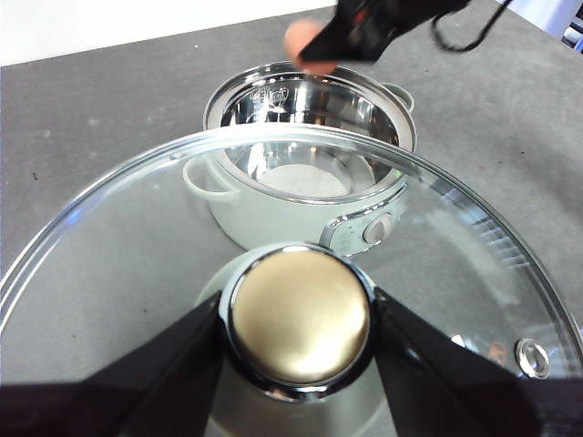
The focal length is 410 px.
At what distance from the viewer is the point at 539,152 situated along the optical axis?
2.204ft

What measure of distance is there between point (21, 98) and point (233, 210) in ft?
1.491

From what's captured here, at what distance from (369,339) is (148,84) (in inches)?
27.40

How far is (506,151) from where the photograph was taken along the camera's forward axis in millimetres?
667

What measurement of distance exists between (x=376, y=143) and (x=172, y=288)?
0.338 m

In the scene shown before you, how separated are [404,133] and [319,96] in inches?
5.13

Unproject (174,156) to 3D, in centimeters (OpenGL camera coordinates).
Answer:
(-6.0, 3.0, -20.0)

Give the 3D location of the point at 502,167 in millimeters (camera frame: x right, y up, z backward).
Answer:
(315, 81, -643)

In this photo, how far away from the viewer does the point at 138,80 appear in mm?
701

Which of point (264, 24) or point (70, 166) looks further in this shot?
point (264, 24)

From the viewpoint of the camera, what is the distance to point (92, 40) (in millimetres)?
737

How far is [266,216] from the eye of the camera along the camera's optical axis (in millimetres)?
414

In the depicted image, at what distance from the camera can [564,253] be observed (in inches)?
21.64

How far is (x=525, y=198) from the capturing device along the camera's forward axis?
60.6 cm

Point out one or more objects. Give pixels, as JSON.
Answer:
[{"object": "glass lid", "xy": [138, 237]}]

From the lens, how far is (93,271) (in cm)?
47.6

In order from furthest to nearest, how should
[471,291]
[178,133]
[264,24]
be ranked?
1. [264,24]
2. [178,133]
3. [471,291]

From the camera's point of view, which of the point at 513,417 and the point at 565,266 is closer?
the point at 513,417
